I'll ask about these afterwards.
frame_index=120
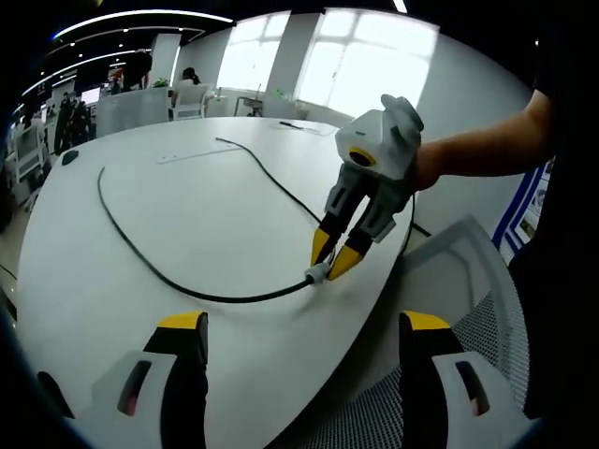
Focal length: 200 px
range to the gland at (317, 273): 0.217 m
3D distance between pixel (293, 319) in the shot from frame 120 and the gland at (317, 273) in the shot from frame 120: 0.064 m
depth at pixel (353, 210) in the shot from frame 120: 0.237 m
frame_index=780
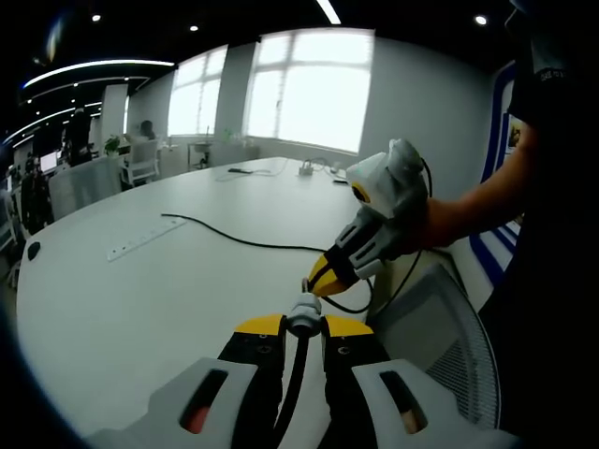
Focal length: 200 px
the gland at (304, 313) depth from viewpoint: 0.109 m
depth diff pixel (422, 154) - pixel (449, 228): 1.740 m
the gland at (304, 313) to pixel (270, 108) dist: 3.195 m
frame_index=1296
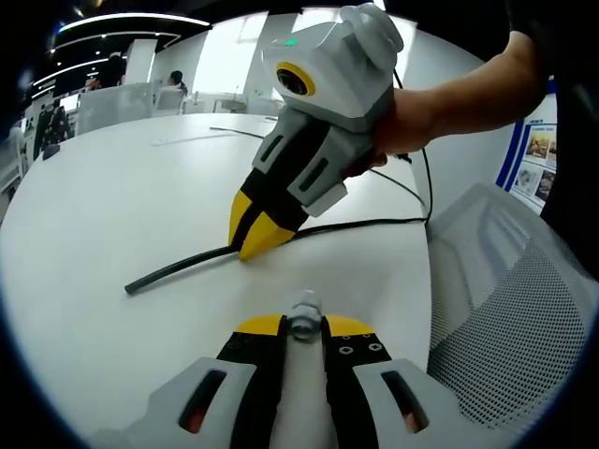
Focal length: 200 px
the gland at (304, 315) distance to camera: 0.117 m
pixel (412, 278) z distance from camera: 0.206 m
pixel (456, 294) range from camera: 0.190 m
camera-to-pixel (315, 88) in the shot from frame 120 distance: 2.577 m
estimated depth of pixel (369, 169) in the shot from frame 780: 0.186 m
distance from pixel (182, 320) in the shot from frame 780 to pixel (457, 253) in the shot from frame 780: 2.829 m
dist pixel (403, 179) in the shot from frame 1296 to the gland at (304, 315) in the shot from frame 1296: 0.748 m
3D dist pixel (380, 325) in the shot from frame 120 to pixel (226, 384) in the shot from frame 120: 0.218 m
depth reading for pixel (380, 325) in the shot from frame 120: 0.247 m
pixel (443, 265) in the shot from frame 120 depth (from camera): 0.268 m
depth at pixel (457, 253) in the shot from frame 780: 2.001 m
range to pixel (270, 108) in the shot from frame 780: 2.643 m
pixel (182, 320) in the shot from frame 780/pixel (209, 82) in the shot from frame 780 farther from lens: pixel (209, 82) in the shot from frame 780
